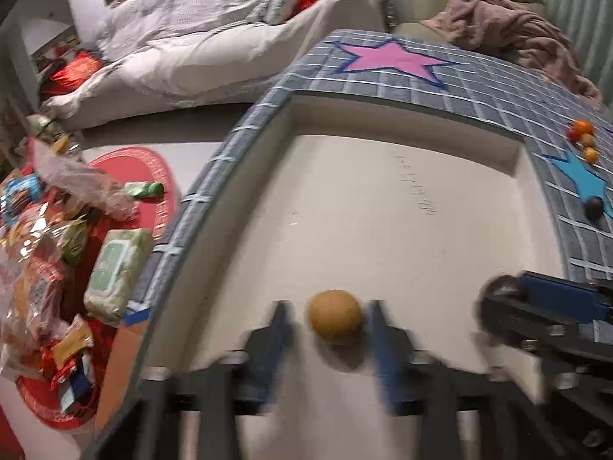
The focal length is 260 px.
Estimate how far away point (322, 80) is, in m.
0.28
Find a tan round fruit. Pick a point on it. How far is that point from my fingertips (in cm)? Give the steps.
Where the fingertips would meet: pixel (328, 308), depth ≈ 13.1 cm
Tan round fruit: pixel (336, 316), depth ≈ 10.7 cm
Forward = object depth - fingertip depth = 10.7 - 13.1 = -2.4 cm
Right of the fingertips ≈ 0.3 cm
Down from the fingertips ≈ -0.3 cm
Distance = √(forward² + right² + down²) = √((-2.4)² + 0.3² + (-0.3)²) = 2.4 cm
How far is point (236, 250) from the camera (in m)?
0.15
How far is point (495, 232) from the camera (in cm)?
15.5
